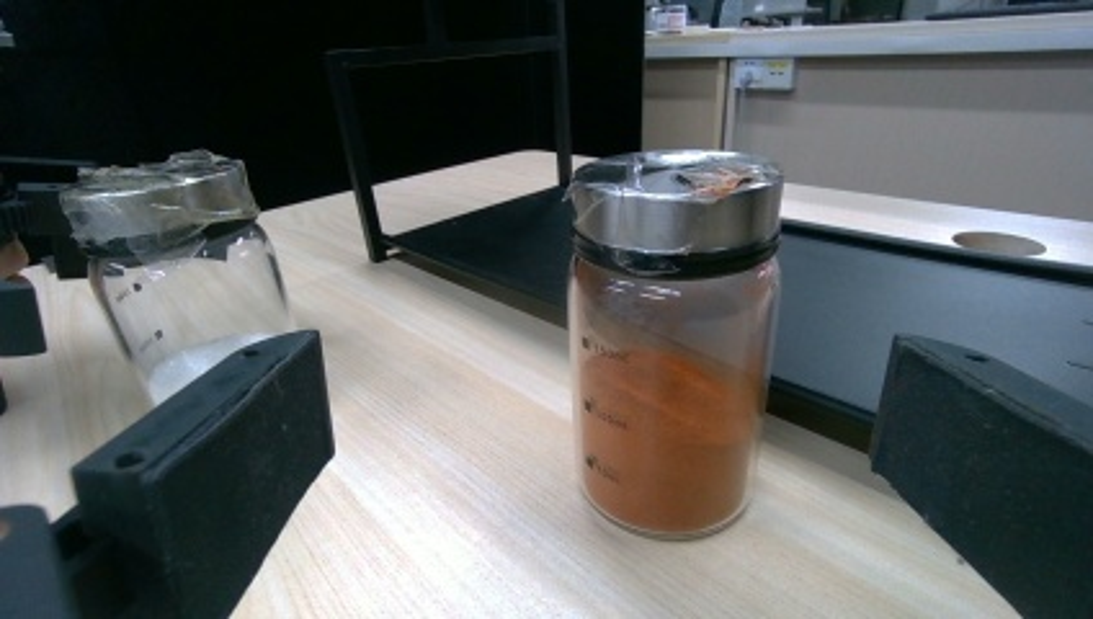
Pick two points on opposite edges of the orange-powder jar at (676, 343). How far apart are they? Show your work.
Physical span ≈ 6.4 cm
Endpoints: (569, 341), (773, 346)
Span in pixels = √((773 - 569)² + (346 - 341)²) = 204 px
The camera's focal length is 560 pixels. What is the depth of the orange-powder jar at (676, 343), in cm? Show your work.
Distance = focal length · physical span / span in pixels = 560 · 6.4 / 204 = 17.6 cm
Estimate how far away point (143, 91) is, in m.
1.122
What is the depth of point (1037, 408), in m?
0.066
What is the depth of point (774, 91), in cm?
158.4
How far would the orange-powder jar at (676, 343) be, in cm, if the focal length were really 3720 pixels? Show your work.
Distance = focal length · physical span / span in pixels = 3720 · 6.4 / 204 = 116.7 cm
